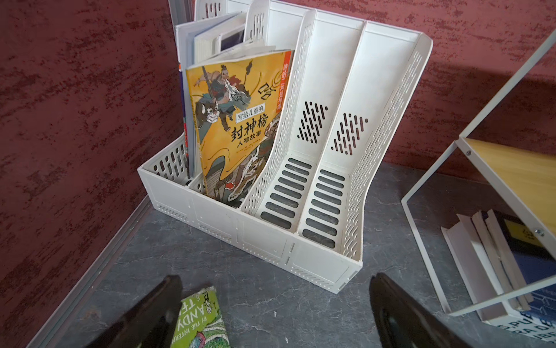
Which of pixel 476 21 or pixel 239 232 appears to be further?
pixel 476 21

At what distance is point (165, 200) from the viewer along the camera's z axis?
304mm

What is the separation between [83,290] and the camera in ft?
0.934

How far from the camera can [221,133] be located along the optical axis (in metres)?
0.246

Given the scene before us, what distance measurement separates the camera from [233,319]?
0.250 m

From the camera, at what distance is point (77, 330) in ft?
0.720

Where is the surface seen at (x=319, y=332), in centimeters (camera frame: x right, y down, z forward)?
(5.3, 19.1, 25.4)

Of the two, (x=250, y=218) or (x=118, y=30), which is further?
(x=118, y=30)

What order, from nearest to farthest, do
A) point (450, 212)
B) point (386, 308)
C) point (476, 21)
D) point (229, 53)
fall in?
1. point (386, 308)
2. point (229, 53)
3. point (476, 21)
4. point (450, 212)

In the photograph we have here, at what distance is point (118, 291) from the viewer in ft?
0.821

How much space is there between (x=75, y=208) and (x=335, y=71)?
0.446m

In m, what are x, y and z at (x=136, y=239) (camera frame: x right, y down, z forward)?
(-0.217, 0.094, 0.298)

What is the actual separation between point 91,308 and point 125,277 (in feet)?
0.132

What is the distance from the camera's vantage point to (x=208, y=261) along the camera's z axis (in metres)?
0.292

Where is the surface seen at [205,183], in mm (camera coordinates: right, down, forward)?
(-99, 12, 266)

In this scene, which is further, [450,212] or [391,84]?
[450,212]

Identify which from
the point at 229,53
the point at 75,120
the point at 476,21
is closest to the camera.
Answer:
the point at 229,53

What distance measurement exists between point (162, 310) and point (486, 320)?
17.25 inches

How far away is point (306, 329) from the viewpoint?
254mm

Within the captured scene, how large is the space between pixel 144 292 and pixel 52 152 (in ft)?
0.642

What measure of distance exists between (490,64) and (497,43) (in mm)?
36

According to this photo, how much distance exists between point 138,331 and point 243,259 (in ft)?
0.805

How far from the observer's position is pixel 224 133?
0.822ft
